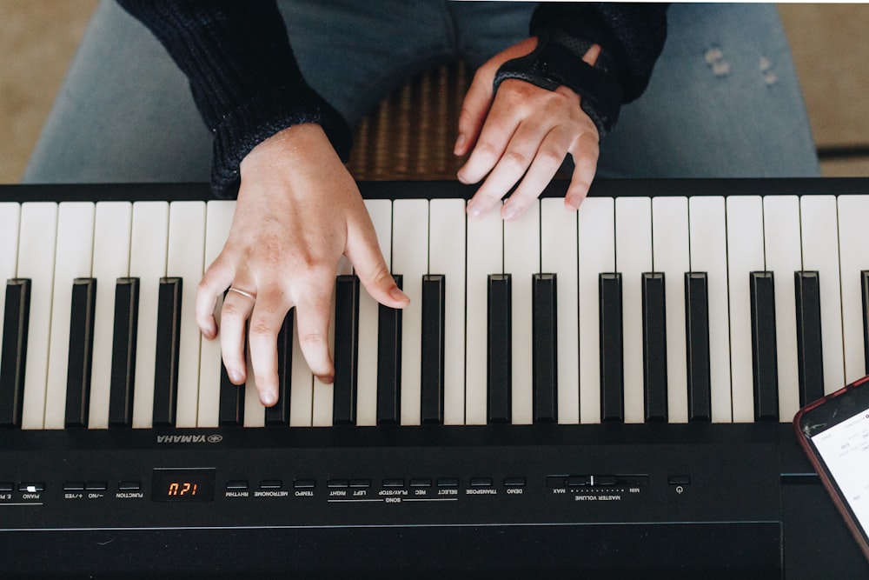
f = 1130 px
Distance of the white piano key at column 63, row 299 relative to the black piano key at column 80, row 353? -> About 39 mm.
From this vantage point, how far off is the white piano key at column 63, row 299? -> About 722 mm.
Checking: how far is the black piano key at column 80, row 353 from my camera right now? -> About 709 mm.
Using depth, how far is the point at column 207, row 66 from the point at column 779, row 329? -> About 404 mm.
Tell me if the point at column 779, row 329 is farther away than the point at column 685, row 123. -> No.
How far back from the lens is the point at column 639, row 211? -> About 719 mm.
